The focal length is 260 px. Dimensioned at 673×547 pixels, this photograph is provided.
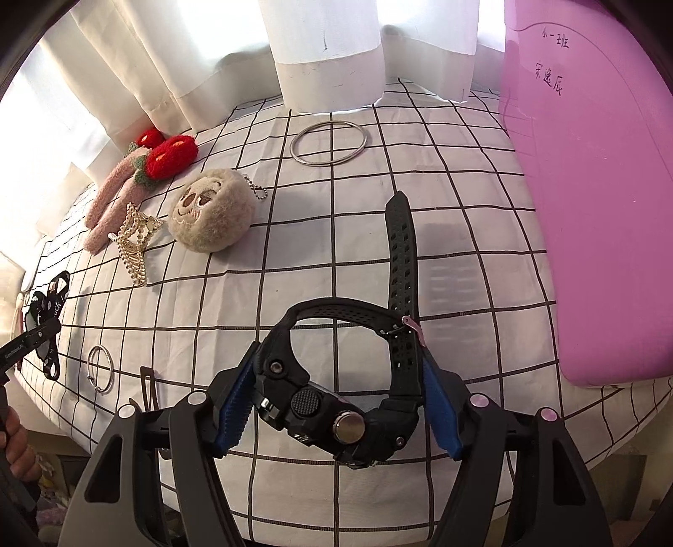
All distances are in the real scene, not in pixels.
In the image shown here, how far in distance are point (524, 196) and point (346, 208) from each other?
15.0 centimetres

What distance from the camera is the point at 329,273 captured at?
160 millimetres

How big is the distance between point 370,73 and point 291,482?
0.339 meters

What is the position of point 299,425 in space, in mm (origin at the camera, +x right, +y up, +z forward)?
(-11, -41, 68)

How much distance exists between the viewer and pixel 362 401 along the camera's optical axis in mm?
127

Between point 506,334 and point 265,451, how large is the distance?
0.505ft

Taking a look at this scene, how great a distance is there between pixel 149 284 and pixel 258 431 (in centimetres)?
15.4

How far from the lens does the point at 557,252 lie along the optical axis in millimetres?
121

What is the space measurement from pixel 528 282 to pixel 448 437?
12.6 cm

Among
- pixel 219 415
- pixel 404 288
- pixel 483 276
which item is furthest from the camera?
pixel 483 276

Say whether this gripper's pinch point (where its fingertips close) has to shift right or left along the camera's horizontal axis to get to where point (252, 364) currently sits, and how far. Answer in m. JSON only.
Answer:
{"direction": "left", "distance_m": 0.034}

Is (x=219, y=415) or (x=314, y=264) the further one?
(x=314, y=264)

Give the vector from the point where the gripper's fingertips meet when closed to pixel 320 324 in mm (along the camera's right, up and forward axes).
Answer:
(-11, 15, 19)

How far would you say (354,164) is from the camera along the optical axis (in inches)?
7.75

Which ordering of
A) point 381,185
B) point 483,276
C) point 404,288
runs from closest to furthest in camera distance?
point 404,288, point 483,276, point 381,185

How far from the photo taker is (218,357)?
5.76 inches

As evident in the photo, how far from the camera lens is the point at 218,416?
0.222ft

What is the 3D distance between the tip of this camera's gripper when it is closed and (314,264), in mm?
64

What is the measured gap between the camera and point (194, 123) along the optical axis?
0.258 m

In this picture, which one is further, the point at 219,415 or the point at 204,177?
the point at 204,177

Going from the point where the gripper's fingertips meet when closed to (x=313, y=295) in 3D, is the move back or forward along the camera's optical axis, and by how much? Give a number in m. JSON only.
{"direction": "forward", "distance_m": 0.026}

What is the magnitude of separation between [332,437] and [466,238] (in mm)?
146

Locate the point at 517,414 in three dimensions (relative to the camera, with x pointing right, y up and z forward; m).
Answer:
(0.062, -0.044, 0.066)

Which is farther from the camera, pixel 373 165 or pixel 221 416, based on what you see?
pixel 373 165

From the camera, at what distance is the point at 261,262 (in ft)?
0.559

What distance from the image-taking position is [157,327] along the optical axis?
163 mm

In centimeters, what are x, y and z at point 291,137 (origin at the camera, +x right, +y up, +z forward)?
(-4.7, 14.9, 22.6)
